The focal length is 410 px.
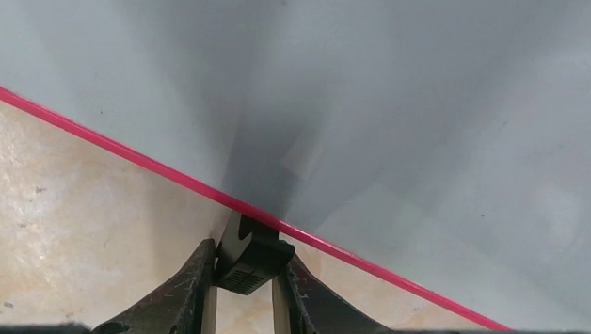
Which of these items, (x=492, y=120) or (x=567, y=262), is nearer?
(x=492, y=120)

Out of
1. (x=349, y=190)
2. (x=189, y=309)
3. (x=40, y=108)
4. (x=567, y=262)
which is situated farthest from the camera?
(x=567, y=262)

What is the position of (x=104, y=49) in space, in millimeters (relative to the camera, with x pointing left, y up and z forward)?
(60, 37, 125)

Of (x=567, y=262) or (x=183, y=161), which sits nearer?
(x=183, y=161)

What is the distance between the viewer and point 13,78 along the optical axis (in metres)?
0.122

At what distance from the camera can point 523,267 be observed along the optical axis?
173 millimetres

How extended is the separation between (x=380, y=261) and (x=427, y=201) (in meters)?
0.029

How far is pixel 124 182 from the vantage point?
0.136 metres

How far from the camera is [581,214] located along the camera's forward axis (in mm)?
170

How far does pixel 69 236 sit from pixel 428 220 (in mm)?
134

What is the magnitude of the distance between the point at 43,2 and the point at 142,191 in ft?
0.215

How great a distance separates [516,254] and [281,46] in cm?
12.5

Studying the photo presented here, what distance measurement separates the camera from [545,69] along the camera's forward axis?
5.95 inches

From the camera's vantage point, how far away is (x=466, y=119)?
151 millimetres

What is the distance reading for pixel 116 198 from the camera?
0.450 ft

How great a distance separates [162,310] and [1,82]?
9.7cm

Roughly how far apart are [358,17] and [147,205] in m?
0.095

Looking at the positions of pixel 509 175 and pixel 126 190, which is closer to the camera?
pixel 126 190

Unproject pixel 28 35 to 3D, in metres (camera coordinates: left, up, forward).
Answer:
(0.082, 0.041, 0.120)

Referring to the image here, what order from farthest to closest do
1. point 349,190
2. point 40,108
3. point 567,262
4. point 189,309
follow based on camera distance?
point 567,262, point 349,190, point 40,108, point 189,309

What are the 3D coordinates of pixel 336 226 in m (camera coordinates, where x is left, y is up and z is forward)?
(-0.015, -0.022, 0.154)

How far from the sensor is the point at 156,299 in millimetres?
83

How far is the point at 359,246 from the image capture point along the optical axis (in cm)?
15.8
